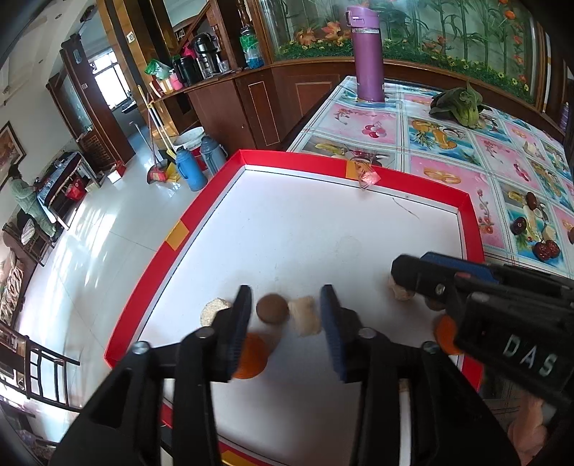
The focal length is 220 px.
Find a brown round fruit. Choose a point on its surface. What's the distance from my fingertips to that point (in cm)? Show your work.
Where the fingertips would meet: pixel (284, 293), depth ≈ 13.1 cm
Brown round fruit: pixel (272, 308), depth ≈ 13.6 cm
Forward = object depth - fingertip depth = 13.6 - 13.1 = 0.5 cm
Right of the fingertips ≈ -0.8 cm
Down from the fingertips ≈ 1.1 cm
Distance = √(forward² + right² + down²) = √(0.5² + (-0.8)² + 1.1²) = 1.4 cm
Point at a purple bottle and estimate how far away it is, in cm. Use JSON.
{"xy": [369, 84], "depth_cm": 35.9}
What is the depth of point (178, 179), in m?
1.778
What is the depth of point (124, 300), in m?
1.093
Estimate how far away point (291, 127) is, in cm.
141.4
